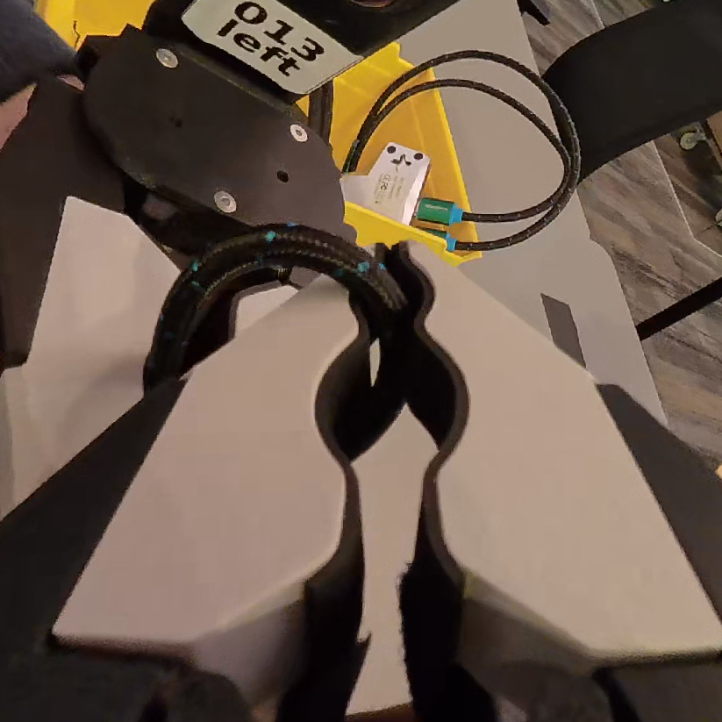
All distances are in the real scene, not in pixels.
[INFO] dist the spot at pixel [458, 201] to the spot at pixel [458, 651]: 0.48 m
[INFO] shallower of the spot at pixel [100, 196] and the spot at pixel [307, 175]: the spot at pixel [100, 196]
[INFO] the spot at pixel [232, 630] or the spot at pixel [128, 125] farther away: the spot at pixel [128, 125]
